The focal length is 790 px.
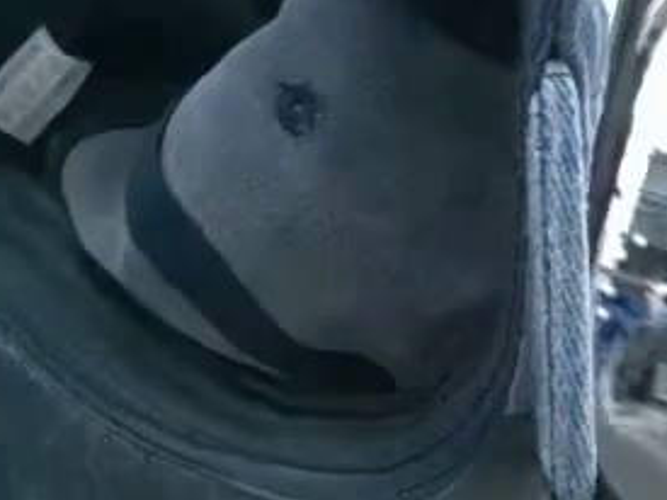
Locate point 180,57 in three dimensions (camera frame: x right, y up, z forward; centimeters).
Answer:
(-3.8, 4.9, 21.6)

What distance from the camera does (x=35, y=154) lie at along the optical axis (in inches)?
8.23

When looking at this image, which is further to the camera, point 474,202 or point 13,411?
point 13,411

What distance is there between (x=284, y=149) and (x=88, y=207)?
0.199 feet

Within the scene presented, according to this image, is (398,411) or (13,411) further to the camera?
(13,411)

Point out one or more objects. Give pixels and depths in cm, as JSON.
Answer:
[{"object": "white label", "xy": [35, 91], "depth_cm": 20.9}]

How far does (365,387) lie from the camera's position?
0.165 metres

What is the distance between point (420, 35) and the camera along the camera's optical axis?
0.499 ft

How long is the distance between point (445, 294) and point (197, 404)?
0.199ft

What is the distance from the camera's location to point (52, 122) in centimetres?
21.0

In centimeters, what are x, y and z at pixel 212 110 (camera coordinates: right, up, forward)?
(-2.4, 2.8, 17.1)

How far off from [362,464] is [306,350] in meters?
0.028

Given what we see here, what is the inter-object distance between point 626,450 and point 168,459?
11.3 centimetres

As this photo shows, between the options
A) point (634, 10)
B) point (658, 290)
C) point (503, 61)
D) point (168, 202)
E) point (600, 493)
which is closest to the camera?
point (600, 493)

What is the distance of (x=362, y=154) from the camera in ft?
0.517

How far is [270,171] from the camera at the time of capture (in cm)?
16.5

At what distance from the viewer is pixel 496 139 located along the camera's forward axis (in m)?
0.151

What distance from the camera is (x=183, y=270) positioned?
0.178 metres
